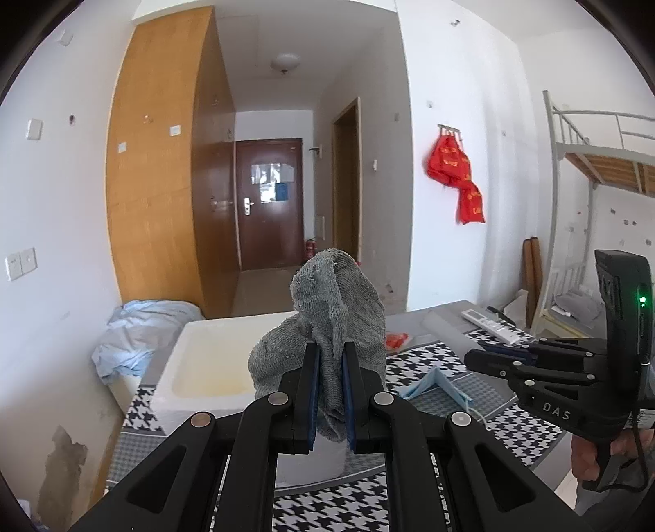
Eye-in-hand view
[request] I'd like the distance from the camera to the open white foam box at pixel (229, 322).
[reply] 31.7 cm.
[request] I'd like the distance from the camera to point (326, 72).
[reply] 204.0 cm.
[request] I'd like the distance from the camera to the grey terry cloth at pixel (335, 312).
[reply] 10.8 cm.
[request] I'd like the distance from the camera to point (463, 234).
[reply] 156.8 cm.
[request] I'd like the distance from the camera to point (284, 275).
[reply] 353.8 cm.
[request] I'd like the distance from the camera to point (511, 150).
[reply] 148.1 cm.
